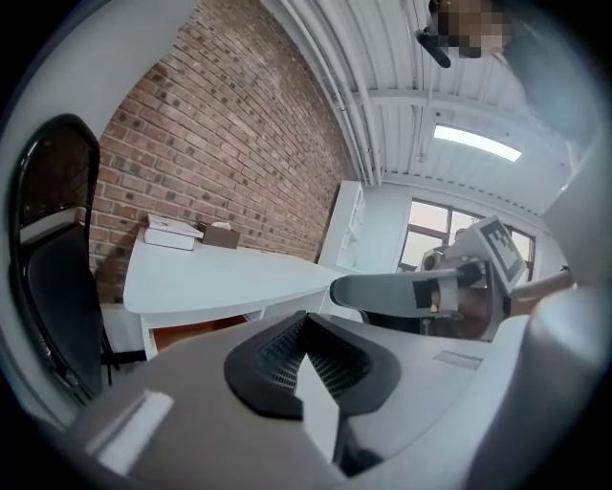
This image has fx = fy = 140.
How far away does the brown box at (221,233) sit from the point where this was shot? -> 66.5 cm.
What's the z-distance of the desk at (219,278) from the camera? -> 33.7 cm.
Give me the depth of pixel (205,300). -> 22.0 cm.
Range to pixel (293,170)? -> 117.0 cm.
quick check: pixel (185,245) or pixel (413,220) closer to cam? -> Pixel (185,245).
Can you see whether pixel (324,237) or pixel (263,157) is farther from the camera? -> Pixel (324,237).
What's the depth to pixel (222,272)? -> 38.1 cm.
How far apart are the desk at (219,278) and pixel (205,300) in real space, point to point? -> 12.5 cm.
